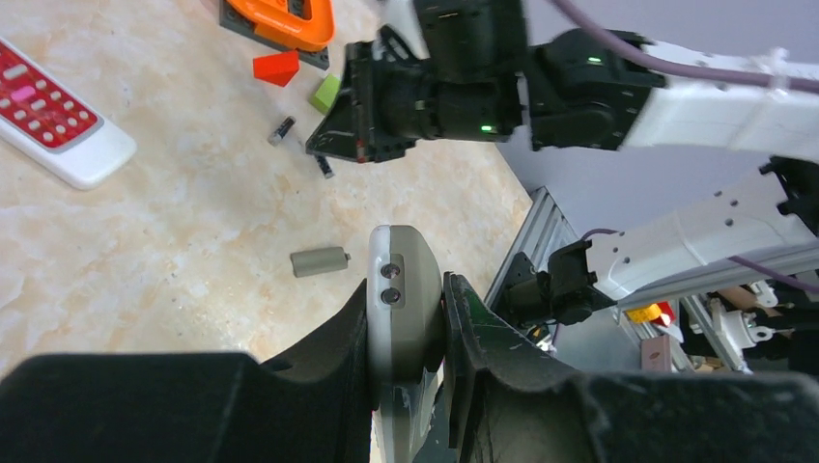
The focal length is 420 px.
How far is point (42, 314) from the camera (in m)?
0.259
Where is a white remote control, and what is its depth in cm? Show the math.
Position in the image: (52, 125)
Edges: (23, 151), (70, 92)
Size in the image = sqrt((70 - 23)^2 + (151 - 92)^2) = 75 px
Real size: about 5.3 cm
Distance = focal length * real size / size in the image = 420 * 5.3 / 75 = 29.7 cm
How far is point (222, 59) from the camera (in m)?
0.416
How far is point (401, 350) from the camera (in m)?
0.104
